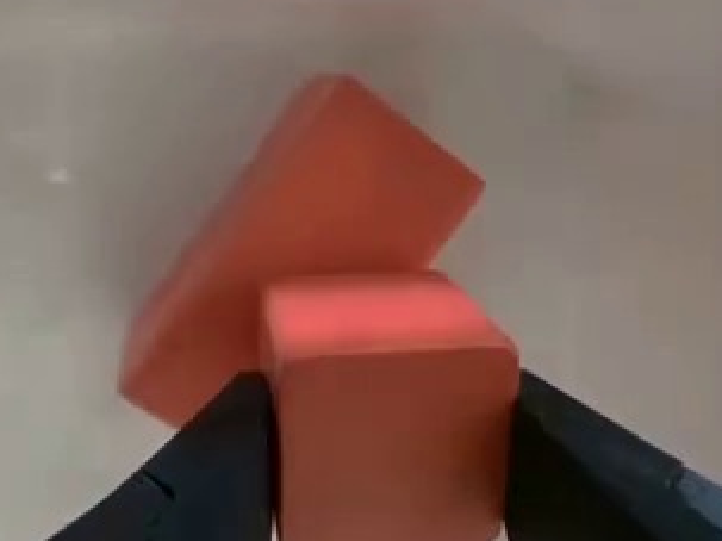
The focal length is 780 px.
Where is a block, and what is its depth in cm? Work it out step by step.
Pixel: (351, 196)
Edges: (174, 424), (406, 122)
Apparent span = √((406 - 174)² + (424 - 122)²) = 381 px
Actual span ≈ 5.4 cm
Distance = focal length × actual span / apparent span = 780 × 5.4 / 381 = 11.1 cm
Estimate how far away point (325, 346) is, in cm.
9.0
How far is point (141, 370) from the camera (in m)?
0.108
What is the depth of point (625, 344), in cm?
12.7
